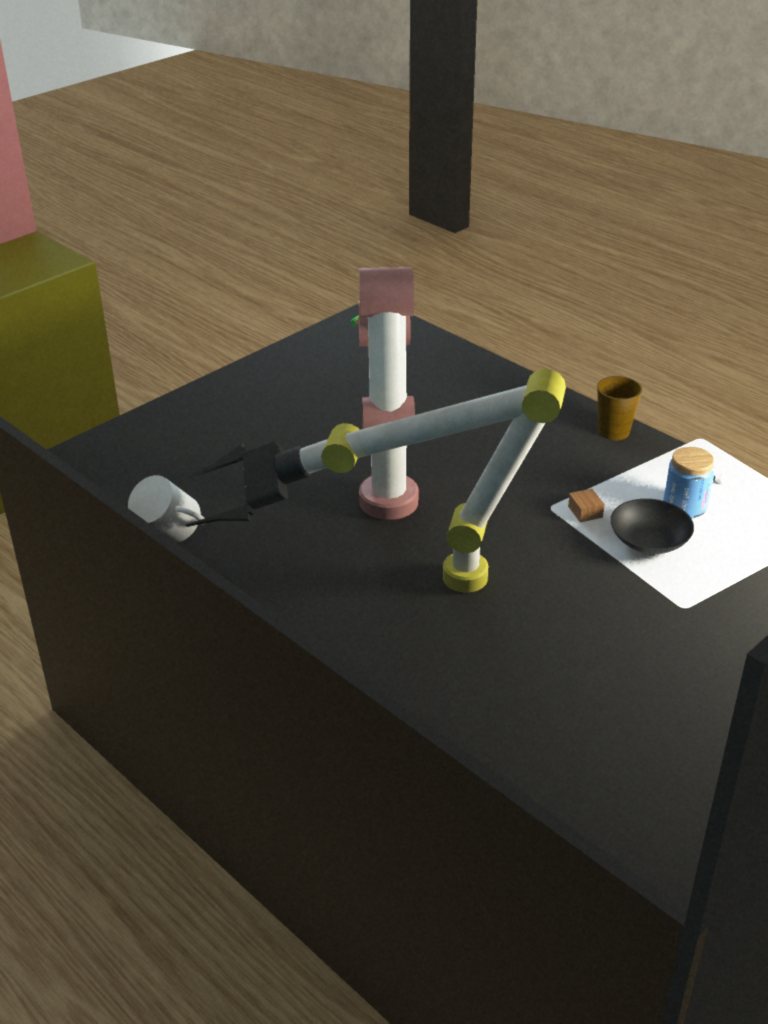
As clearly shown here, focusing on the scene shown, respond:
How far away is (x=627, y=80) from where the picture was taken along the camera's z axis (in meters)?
5.466

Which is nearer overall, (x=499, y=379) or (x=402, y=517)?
(x=402, y=517)

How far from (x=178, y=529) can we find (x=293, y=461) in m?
0.254

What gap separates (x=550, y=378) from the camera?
187.6cm

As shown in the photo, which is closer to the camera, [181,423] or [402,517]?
[402,517]

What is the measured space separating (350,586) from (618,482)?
57.9cm

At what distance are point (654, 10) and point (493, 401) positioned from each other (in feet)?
13.024

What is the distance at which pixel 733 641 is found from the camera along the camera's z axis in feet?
6.615

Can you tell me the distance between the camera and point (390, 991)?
2.141 m

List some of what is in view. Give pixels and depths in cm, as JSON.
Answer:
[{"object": "cup", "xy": [617, 406], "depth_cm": 241.6}, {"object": "jar", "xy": [690, 480], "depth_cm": 221.4}]

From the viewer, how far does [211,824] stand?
2.407 m

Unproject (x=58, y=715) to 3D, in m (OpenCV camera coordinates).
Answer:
(-0.724, 0.453, 2.794)

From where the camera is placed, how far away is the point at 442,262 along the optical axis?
14.997 ft

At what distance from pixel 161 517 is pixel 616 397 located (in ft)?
3.088

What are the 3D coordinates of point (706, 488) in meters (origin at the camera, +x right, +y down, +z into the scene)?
(0.573, -0.042, 2.232)

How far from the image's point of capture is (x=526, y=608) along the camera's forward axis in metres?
2.083

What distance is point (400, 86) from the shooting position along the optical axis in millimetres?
6056

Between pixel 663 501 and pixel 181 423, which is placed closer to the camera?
pixel 663 501
